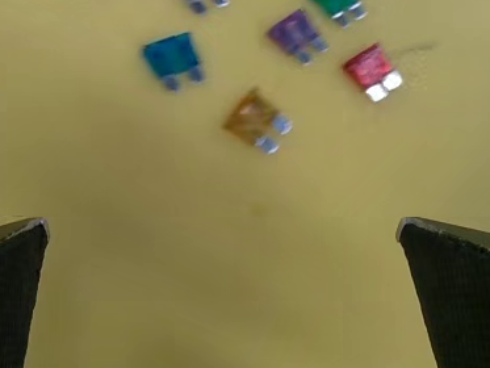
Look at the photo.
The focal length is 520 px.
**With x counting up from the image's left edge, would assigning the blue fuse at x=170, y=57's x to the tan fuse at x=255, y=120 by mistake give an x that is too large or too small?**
Too small

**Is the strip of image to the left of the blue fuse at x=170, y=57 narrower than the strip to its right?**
Yes

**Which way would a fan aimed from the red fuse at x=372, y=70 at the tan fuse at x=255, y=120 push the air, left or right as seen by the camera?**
Left

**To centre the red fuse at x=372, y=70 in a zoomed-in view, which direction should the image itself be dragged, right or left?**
Left

